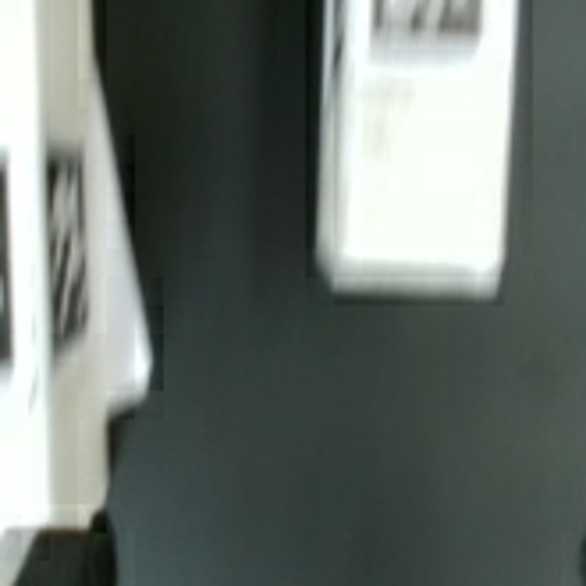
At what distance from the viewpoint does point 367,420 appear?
0.131 m

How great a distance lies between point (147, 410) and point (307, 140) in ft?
0.164

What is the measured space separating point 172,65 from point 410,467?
7.6cm

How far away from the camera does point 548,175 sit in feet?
0.431

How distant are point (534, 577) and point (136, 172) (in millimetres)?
108

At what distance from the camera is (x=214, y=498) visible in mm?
130

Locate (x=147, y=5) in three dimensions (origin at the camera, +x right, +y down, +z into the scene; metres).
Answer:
(-0.032, -0.036, 0.125)

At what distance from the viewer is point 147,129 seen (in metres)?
0.126

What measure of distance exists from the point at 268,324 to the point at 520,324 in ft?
0.197

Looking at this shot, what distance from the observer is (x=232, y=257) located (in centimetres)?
12.8

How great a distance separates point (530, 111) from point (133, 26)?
0.092m

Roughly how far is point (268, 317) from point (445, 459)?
0.152 ft

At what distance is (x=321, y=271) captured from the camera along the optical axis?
0.129 meters

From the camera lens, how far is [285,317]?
5.07 inches

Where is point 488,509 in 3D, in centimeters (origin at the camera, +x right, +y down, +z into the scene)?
(4.7, 2.9, 13.4)

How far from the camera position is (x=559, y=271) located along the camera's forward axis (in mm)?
133

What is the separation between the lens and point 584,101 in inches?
5.17

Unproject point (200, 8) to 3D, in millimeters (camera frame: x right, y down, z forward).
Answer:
(-21, -36, 126)
